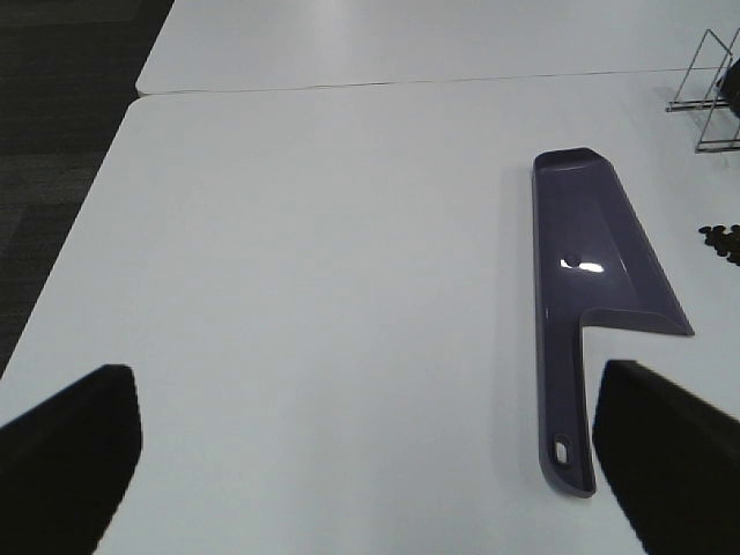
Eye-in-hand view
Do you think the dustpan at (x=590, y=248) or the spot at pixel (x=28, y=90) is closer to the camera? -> dustpan at (x=590, y=248)
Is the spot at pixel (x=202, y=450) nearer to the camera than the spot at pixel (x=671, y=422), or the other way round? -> spot at pixel (x=671, y=422)
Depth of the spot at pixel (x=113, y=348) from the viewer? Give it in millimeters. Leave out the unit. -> 434
